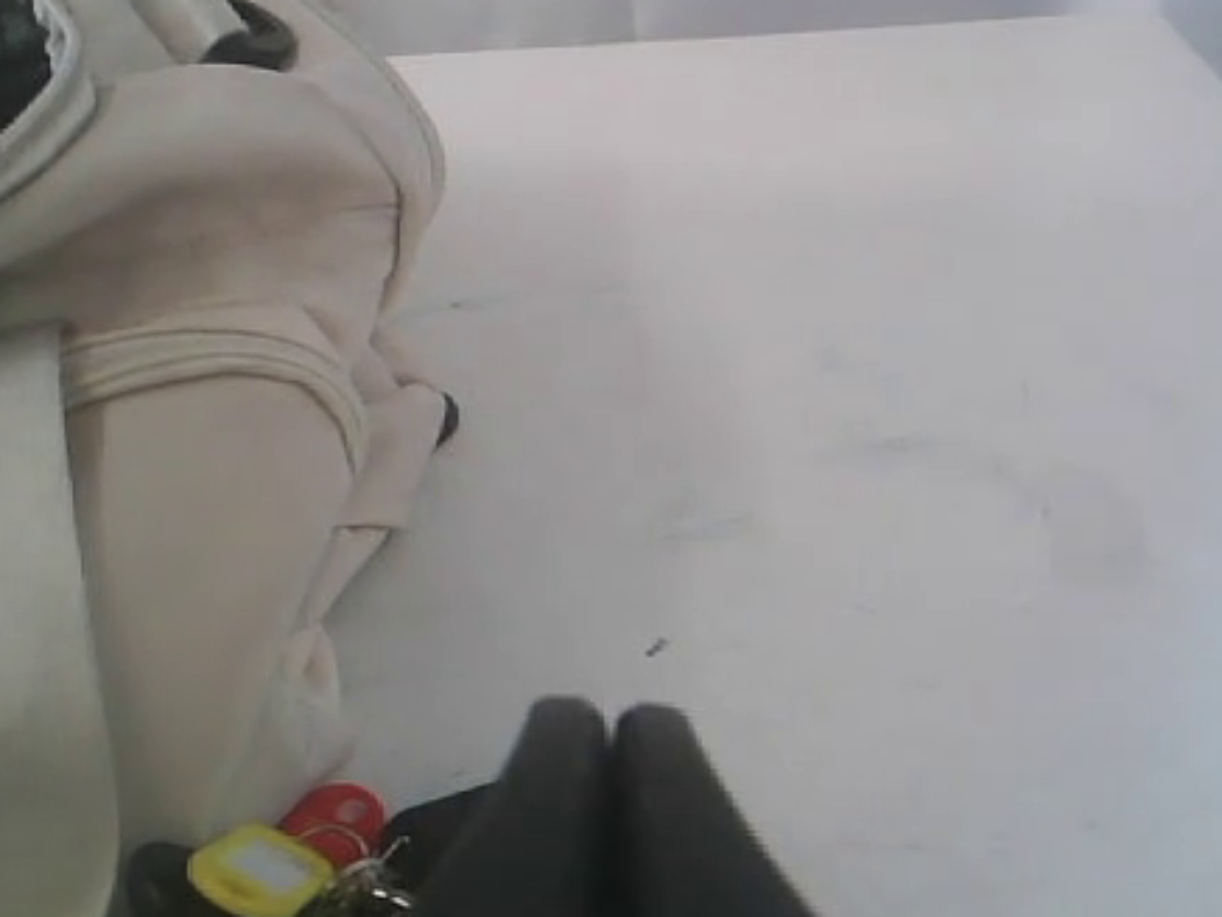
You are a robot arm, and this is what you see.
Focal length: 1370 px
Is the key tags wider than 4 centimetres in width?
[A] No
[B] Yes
[A]
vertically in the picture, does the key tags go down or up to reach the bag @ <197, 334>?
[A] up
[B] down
[A]
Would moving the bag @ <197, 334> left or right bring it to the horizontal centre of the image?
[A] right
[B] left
[A]
